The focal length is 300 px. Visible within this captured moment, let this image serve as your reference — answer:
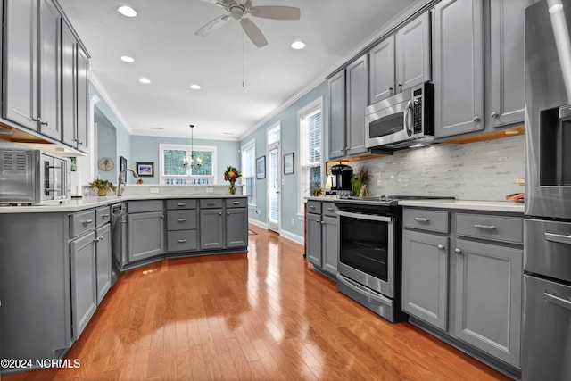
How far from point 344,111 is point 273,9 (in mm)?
1410

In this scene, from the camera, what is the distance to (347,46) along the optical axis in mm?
3760

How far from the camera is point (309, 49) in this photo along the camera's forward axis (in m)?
3.82

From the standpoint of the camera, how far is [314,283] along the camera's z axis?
3186 millimetres

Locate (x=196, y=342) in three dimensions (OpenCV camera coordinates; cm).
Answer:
(-58, 99, 197)

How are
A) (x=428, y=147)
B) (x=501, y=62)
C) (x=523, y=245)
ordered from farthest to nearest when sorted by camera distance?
(x=428, y=147) → (x=501, y=62) → (x=523, y=245)

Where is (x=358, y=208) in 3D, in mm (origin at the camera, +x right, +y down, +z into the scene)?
(640, 157, 2668)

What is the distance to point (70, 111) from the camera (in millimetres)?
2580

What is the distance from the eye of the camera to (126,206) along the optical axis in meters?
3.63

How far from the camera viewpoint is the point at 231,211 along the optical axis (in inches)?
178

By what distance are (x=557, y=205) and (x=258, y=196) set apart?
23.9 ft

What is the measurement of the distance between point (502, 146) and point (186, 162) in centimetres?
823

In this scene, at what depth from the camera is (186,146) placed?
9.84m

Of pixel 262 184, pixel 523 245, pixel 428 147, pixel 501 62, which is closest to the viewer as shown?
pixel 523 245

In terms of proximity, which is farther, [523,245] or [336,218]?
[336,218]

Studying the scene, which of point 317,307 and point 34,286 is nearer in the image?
point 34,286

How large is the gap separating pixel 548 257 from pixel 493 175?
1.03 meters

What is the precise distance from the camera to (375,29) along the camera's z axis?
335 cm

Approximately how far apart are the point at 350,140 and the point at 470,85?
1.46 meters

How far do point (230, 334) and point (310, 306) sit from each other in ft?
2.52

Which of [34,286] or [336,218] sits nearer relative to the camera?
[34,286]

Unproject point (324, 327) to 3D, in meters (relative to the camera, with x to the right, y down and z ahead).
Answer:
(0.28, 0.98, 2.19)

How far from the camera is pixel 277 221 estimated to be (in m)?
6.80
